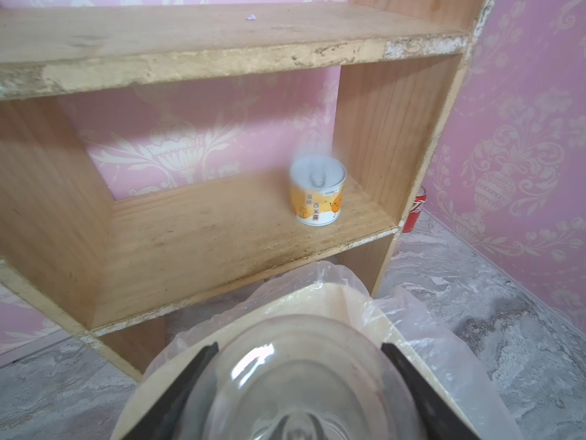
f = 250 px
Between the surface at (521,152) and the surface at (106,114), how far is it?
741mm

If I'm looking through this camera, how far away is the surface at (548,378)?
405mm

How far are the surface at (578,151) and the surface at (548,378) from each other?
376mm

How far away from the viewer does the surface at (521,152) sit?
502mm

